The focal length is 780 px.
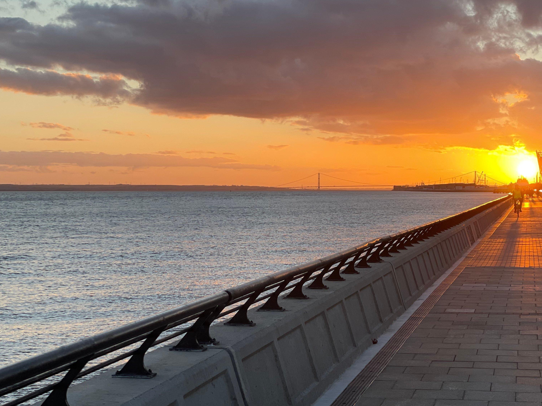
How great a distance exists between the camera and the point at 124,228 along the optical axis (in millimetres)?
79427

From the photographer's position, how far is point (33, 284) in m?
32.4

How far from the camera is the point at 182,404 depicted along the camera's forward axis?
15.1 feet

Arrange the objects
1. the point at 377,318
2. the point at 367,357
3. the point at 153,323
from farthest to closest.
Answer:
the point at 377,318 → the point at 367,357 → the point at 153,323

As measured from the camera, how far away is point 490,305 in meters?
13.0

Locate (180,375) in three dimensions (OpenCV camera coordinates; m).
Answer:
(-0.55, 1.05, 4.69)

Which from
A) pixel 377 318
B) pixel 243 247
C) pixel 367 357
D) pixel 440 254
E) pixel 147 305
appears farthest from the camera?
pixel 243 247

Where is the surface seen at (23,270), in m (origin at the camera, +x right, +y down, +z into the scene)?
(-12.25, 3.37, 38.23)

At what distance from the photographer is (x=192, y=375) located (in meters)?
4.83

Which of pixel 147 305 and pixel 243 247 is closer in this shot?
pixel 147 305

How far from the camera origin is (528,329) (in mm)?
10565

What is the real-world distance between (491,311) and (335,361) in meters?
5.14

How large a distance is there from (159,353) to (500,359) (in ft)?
15.4

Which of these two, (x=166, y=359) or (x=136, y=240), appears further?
(x=136, y=240)

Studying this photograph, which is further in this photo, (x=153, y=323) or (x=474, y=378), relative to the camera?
(x=474, y=378)

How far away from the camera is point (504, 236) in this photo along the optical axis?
33.9m

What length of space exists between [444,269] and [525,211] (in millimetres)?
49177

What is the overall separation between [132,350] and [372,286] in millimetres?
6677

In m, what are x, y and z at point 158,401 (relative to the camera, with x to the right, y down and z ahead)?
(-0.63, 1.12, 4.33)

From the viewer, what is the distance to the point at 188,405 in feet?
15.3

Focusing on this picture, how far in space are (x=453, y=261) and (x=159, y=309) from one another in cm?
946

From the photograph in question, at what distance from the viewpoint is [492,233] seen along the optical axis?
1433 inches

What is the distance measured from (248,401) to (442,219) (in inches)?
652
